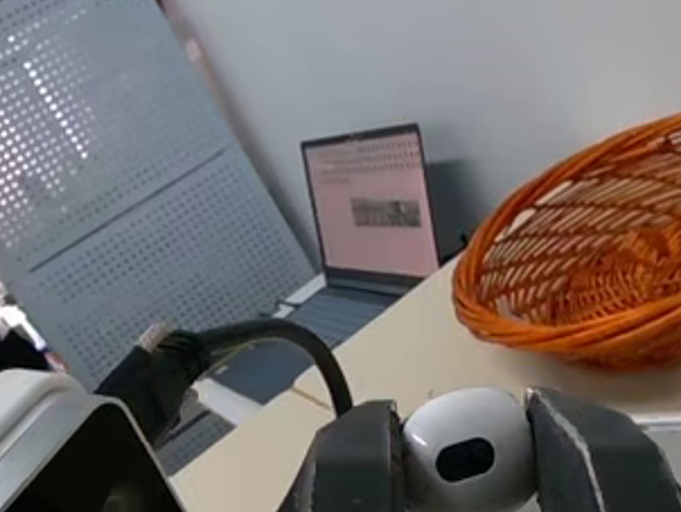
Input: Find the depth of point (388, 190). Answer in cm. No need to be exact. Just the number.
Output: 108
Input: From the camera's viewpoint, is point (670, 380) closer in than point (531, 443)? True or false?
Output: False.
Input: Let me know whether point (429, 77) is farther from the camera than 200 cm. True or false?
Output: False.
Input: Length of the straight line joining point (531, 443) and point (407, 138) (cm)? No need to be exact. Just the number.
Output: 94
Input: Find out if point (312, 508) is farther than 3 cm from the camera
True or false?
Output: True.
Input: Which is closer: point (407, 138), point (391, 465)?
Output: point (391, 465)
